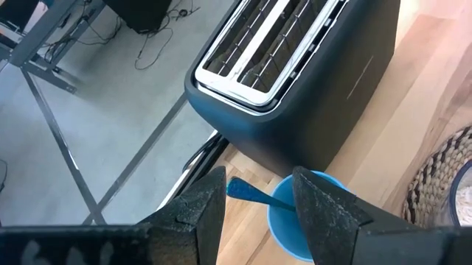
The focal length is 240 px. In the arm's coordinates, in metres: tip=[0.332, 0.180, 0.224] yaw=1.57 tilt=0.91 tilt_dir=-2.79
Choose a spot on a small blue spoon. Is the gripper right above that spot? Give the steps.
Small blue spoon: at (251, 193)
Spot straight below the gripper: (322, 229)
Gap right in the picture: about -0.042 m
Gap up in the picture: about 0.019 m
Picture right, in the arm's axes = (cos(yaw), sin(yaw)) = (cos(1.57), sin(1.57)) = (0.001, 1.000)
Picture up, in the arm's axes = (-sin(yaw), cos(yaw)) = (-1.000, 0.001)
Move = gap right * picture right + gap up * picture up = -0.042 * (0.001, 1.000) + 0.019 * (-1.000, 0.001) = (-0.019, -0.042) m
Target = tip + move = (0.332, 0.180) + (-0.019, -0.042) = (0.313, 0.138) m
Length of the move = sqrt((-0.019)^2 + (-0.042)^2) = 0.046 m
Lined up (within 0.02 m)? 0.046 >= 0.02, so no
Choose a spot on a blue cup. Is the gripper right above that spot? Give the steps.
Blue cup: at (284, 225)
Spot straight below the gripper: (322, 229)
Gap right in the picture: about -0.027 m
Gap up in the picture: about -0.003 m
Picture right, in the arm's axes = (cos(yaw), sin(yaw)) = (cos(1.57), sin(1.57)) = (0.001, 1.000)
Picture up, in the arm's axes = (-sin(yaw), cos(yaw)) = (-1.000, 0.001)
Move = gap right * picture right + gap up * picture up = -0.027 * (0.001, 1.000) + (-0.003) * (-1.000, 0.001) = (0.003, -0.027) m
Target = tip + move = (0.332, 0.180) + (0.003, -0.027) = (0.335, 0.153) m
Length of the move = sqrt(0.003^2 + (-0.027)^2) = 0.027 m
Lined up (within 0.02 m)? 0.027 >= 0.02, so no
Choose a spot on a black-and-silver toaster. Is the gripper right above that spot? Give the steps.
Black-and-silver toaster: at (296, 96)
Spot straight below the gripper: (322, 229)
Gap right in the picture: about 0.014 m (measured parallel to the ground, though from here the point appears left of the landing spot)
Gap up in the picture: about 0.078 m
Picture right, in the arm's axes = (cos(yaw), sin(yaw)) = (cos(1.57), sin(1.57)) = (0.001, 1.000)
Picture up, in the arm's axes = (-sin(yaw), cos(yaw)) = (-1.000, 0.001)
Move = gap right * picture right + gap up * picture up = 0.014 * (0.001, 1.000) + 0.078 * (-1.000, 0.001) = (-0.078, 0.014) m
Target = tip + move = (0.332, 0.180) + (-0.078, 0.014) = (0.254, 0.194) m
Length of the move = sqrt((-0.078)^2 + 0.014^2) = 0.079 m
Lined up (within 0.02 m)? 0.079 >= 0.02, so no
